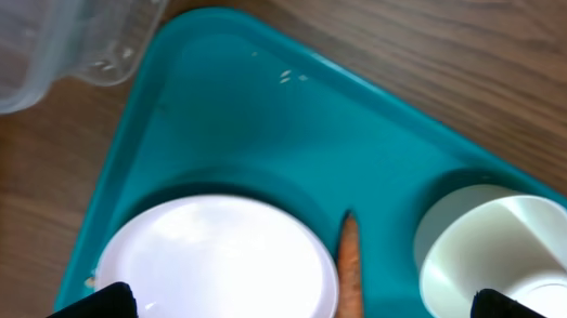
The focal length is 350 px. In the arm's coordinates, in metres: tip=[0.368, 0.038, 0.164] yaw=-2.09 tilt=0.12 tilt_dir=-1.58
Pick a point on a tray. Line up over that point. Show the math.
Tray: at (254, 122)
Where the gripper would land: (279, 133)
Gap right in the picture: about -0.017 m
Gap up in the picture: about 0.008 m
Picture right, in the arm's axes = (cos(yaw), sin(yaw)) = (cos(-2.09), sin(-2.09)) = (-0.496, -0.868)
Picture up, in the arm's axes = (-sin(yaw), cos(yaw)) = (0.868, -0.496)
Move = gap right * picture right + gap up * picture up = -0.017 * (-0.496, -0.868) + 0.008 * (0.868, -0.496) = (0.015, 0.011) m
Target = tip + move = (0.368, 0.038) + (0.015, 0.011) = (0.383, 0.049) m
Length of the move = sqrt(0.015^2 + 0.011^2) = 0.019 m
Lined up before moving (within 0.02 m)? 0.019 < 0.02, so yes
